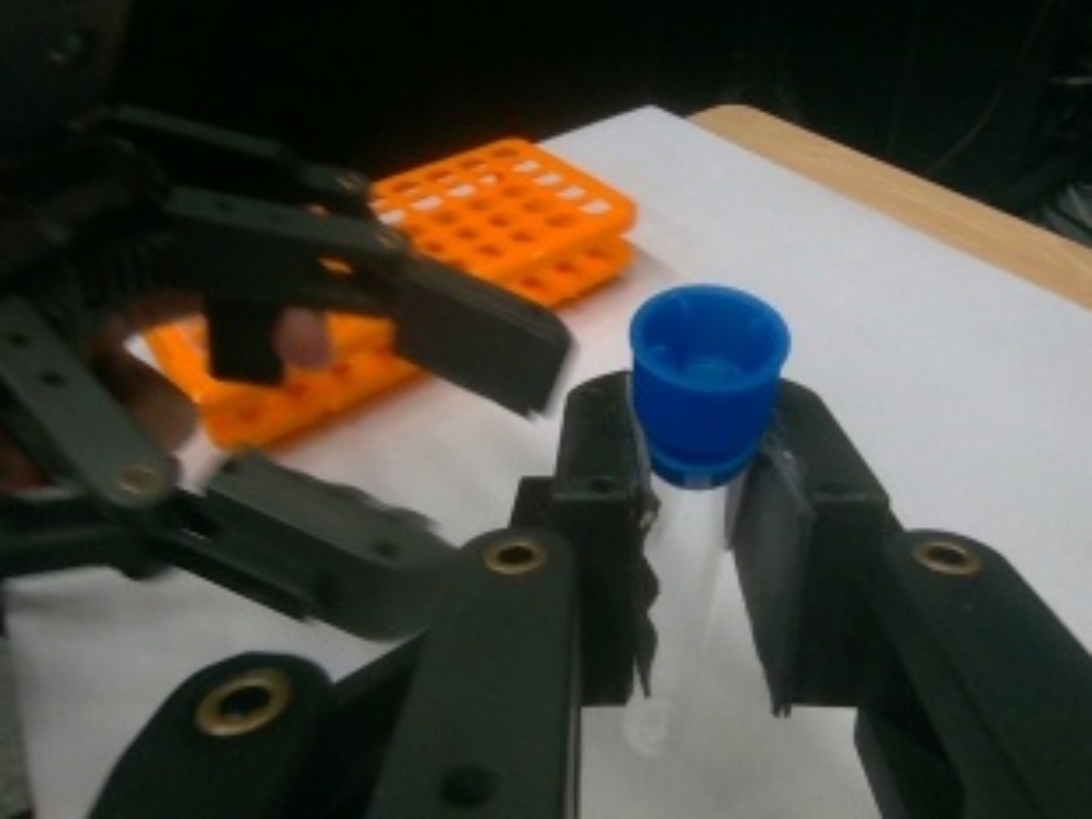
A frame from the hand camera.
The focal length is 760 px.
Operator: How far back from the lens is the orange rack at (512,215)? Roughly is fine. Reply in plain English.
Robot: 41 cm, roughly.
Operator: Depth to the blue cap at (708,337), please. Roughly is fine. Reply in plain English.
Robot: Close to 7 cm.
